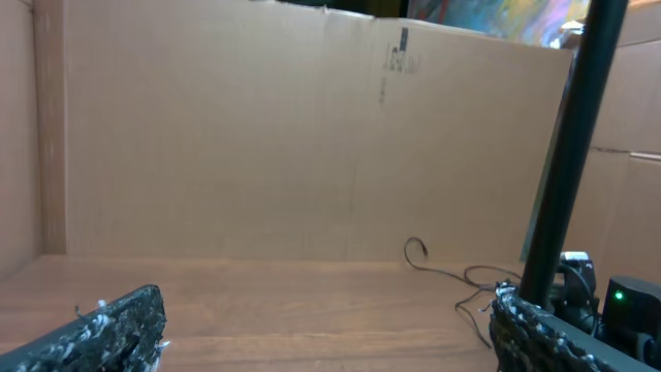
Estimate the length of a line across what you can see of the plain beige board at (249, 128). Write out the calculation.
Actual size ~ 148.3 cm
Endpoints: (65, 125), (549, 135)
Size in pixels = sqrt((549 - 65)**2 + (135 - 125)**2) = 484 px
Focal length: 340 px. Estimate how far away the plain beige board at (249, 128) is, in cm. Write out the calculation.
Depth = focal length * actual size / size in pixels = 340 * 148.3 / 484 = 104.2 cm
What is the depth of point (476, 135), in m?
1.105
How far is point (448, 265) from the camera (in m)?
1.152
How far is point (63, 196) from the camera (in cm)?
91.6
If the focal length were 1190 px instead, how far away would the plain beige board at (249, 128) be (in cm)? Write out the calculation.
Depth = focal length * actual size / size in pixels = 1190 * 148.3 / 484 = 364.6 cm
